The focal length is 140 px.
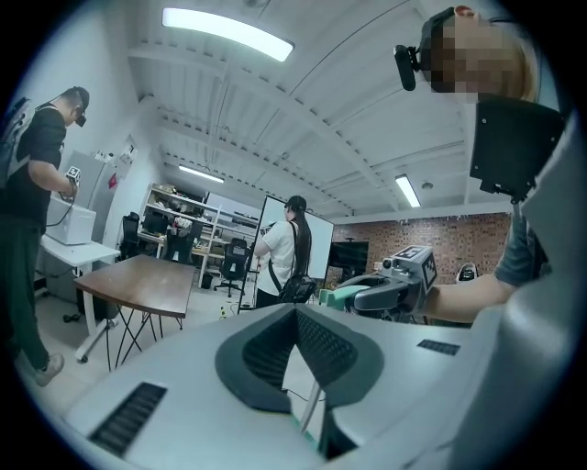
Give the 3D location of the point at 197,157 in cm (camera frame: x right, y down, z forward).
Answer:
(-277.2, -208.8, 322.0)

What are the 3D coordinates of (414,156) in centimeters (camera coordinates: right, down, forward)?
(217.0, -134.5, 187.6)

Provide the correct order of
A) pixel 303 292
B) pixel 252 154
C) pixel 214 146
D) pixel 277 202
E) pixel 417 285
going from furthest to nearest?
pixel 252 154, pixel 214 146, pixel 277 202, pixel 303 292, pixel 417 285

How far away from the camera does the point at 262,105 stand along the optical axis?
1.655 m

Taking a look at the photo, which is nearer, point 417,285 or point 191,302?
point 417,285

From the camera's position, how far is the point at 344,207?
15.716 ft

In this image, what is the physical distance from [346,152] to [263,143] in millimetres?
1634

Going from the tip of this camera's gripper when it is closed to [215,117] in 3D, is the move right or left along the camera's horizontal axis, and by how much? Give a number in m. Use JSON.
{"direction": "left", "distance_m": 1.444}

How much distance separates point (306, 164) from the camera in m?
3.006

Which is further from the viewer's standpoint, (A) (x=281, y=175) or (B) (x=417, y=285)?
(A) (x=281, y=175)

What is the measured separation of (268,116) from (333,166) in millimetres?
1706

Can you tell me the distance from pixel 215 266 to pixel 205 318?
304.7cm

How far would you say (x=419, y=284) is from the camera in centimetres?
17.3

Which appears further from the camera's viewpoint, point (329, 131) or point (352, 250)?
point (352, 250)

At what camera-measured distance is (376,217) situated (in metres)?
4.127

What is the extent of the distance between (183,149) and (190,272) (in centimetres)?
367.5

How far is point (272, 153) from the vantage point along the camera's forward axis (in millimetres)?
2813

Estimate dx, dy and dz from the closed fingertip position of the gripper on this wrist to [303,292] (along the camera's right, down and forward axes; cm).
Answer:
(6.2, 45.9, 97.6)

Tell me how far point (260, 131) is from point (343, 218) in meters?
4.122

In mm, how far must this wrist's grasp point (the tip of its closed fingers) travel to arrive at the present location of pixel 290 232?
1021

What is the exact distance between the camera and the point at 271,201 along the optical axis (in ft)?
5.807

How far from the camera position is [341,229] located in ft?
16.679

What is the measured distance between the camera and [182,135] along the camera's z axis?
80.93 inches

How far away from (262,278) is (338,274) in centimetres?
359.6

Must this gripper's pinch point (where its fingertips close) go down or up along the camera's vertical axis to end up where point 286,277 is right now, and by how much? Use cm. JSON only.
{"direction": "down", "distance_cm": 33.9}

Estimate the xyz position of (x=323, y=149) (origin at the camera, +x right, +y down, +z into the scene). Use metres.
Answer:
(0.553, -1.574, 2.433)

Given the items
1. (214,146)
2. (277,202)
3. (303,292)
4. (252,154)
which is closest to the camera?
(303,292)
